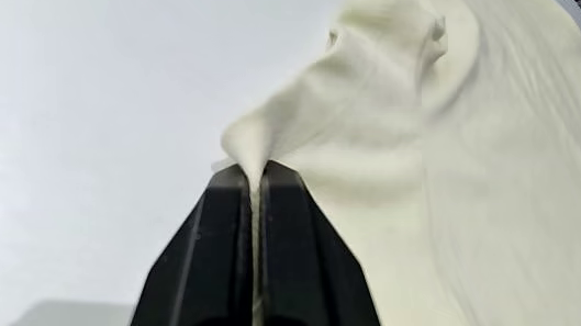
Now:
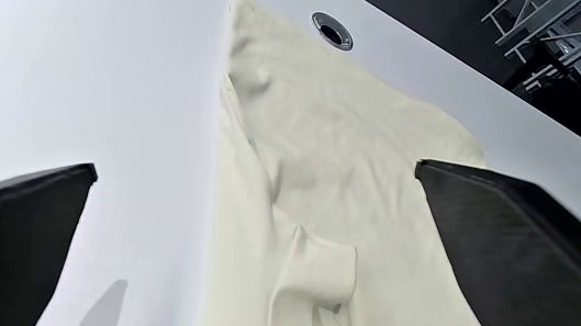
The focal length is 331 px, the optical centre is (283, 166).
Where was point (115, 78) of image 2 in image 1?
out of view
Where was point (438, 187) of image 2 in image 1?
on the gripper
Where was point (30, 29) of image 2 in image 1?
out of view
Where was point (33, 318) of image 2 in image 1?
on the gripper
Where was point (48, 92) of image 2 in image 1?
out of view
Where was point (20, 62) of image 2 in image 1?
out of view
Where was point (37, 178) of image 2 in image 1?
on the gripper
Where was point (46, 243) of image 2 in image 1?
on the gripper
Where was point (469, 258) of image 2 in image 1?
on the gripper
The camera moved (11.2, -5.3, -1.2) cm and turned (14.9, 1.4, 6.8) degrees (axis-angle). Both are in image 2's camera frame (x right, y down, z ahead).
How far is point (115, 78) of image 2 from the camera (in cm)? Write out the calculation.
Same point in image 1: out of view, so can't triangulate
Depth by eye ≈ 19.8 cm
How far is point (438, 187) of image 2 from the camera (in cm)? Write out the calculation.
Same point in image 1: it moves with the camera, so can't triangulate
Depth by eye ≈ 8.9 cm
